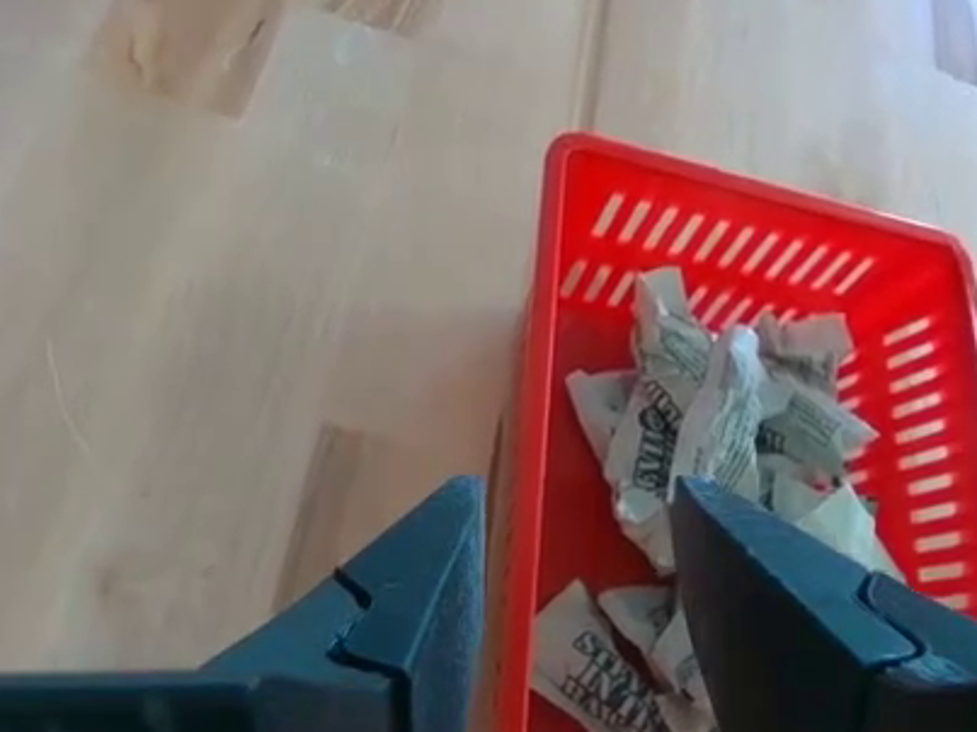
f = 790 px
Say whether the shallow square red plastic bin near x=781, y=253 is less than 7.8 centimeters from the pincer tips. no
